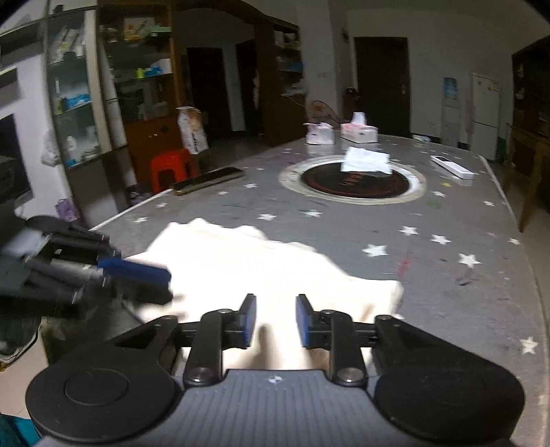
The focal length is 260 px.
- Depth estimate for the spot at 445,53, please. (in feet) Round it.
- roughly 9 feet
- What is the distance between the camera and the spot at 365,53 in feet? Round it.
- roughly 12 feet
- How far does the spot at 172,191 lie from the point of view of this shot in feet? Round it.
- roughly 2 feet
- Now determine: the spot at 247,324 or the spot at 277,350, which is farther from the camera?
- the spot at 277,350
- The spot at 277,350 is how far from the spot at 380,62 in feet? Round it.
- roughly 17 feet
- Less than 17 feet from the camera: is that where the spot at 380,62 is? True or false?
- true
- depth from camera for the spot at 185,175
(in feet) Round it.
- roughly 6 feet
